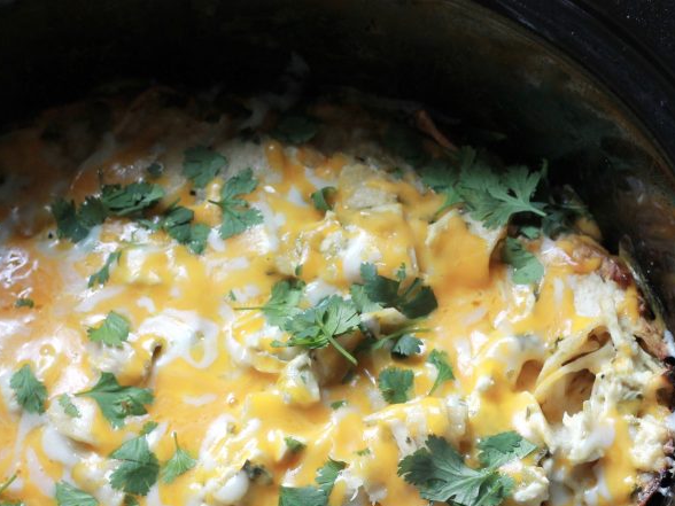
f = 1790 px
Give me the range from the camera to the cilantro leaf at (452, 477). Use centimetres.
around 59 centimeters
What size is the cilantro leaf at (452, 477) along its longest edge? Use centimetres.
around 4 centimeters
